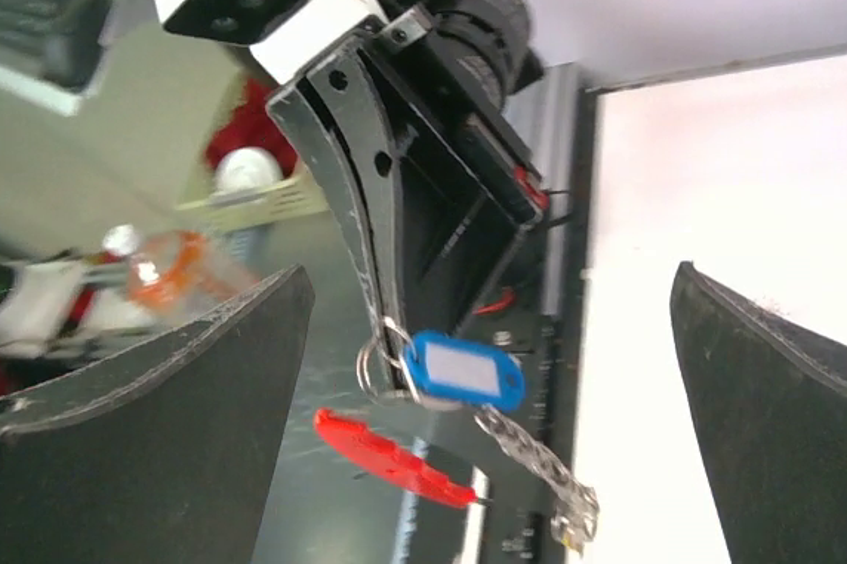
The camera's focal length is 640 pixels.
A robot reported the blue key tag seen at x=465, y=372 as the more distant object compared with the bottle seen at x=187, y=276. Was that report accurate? no
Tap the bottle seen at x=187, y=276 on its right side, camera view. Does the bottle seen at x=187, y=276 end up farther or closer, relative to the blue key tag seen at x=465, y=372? farther
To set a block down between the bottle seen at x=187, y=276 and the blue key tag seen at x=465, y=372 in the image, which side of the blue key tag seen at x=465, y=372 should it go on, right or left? left
